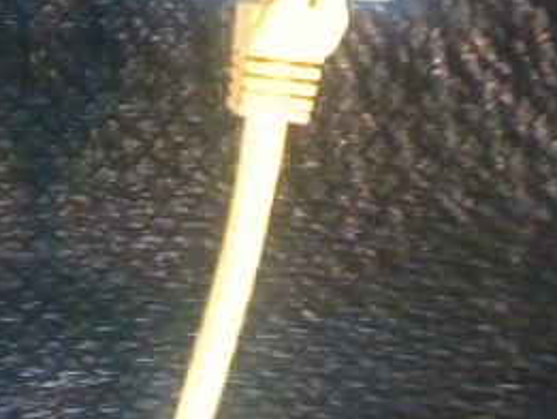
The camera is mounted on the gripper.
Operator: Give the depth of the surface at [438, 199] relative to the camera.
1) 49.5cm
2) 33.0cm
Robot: 1
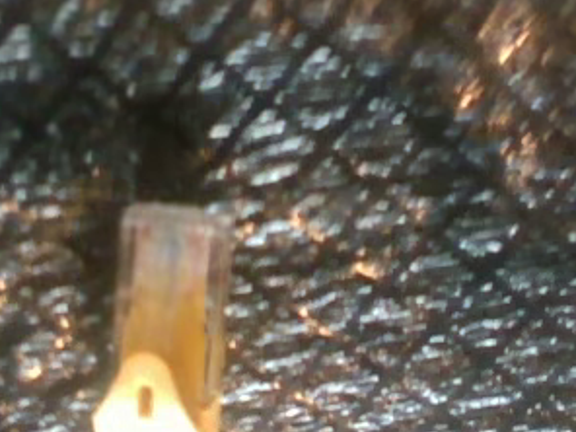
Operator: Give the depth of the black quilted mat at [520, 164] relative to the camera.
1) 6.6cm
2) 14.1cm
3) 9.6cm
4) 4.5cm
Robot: 2
